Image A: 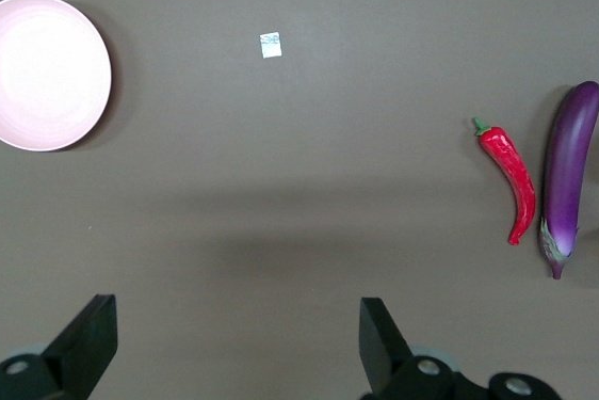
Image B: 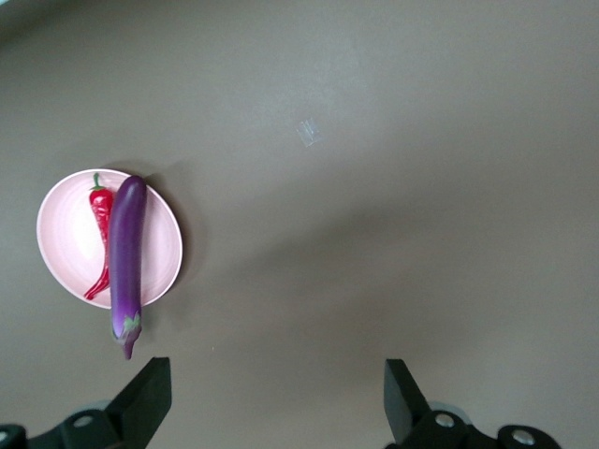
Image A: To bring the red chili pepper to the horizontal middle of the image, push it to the left.
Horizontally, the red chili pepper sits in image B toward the left.
